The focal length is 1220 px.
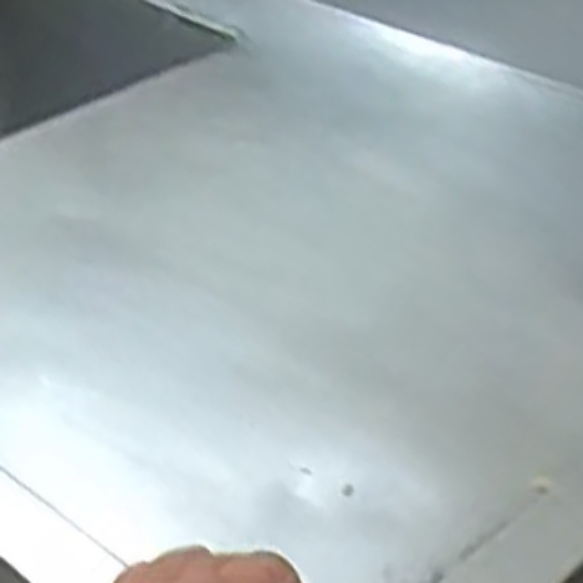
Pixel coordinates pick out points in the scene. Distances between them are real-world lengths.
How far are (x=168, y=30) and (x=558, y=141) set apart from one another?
18.77 inches

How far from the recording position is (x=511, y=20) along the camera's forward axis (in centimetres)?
124.0

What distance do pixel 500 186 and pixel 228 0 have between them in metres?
0.468

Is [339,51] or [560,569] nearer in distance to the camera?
[560,569]

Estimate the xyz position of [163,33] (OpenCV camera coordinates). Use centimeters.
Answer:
(-14.0, -28.1, 131.6)

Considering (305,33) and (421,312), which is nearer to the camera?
(421,312)

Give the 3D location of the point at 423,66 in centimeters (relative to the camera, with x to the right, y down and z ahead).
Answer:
(12.6, -21.5, 116.2)

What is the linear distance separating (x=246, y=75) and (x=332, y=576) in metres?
0.619

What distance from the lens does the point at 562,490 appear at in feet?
2.058

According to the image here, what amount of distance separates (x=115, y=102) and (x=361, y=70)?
0.795ft

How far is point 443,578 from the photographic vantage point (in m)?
0.597

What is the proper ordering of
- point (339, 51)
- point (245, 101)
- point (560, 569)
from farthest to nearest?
point (339, 51)
point (245, 101)
point (560, 569)

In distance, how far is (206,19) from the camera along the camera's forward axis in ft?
4.306

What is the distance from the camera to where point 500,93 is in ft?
3.665

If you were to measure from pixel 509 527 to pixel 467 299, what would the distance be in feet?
0.897

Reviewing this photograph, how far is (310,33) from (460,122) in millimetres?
240

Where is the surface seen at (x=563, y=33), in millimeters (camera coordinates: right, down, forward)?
(248, -234, 1108)

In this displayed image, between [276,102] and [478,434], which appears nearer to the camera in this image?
[478,434]

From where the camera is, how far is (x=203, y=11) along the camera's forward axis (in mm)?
1319

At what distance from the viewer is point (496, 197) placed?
96.2cm

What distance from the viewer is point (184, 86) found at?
1.117 metres

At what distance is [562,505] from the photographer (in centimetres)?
61.7

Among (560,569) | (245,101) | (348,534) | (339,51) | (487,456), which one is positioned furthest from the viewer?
(339,51)
